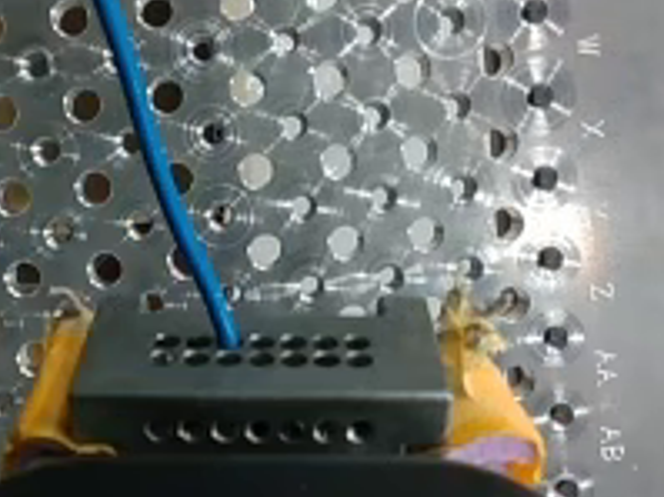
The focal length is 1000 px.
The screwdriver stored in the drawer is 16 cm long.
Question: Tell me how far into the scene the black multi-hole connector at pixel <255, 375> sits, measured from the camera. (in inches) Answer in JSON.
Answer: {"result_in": 4.4}

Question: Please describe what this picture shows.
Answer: A blue cable extends to a dark block with rows of holes, which has yellow-orange material at both sides and stands in front of a metal plate with many holes and some letter markings.

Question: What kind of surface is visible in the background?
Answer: A perforated metal plate

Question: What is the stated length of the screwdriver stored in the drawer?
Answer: The screwdriver is stated to be 16 cm long.

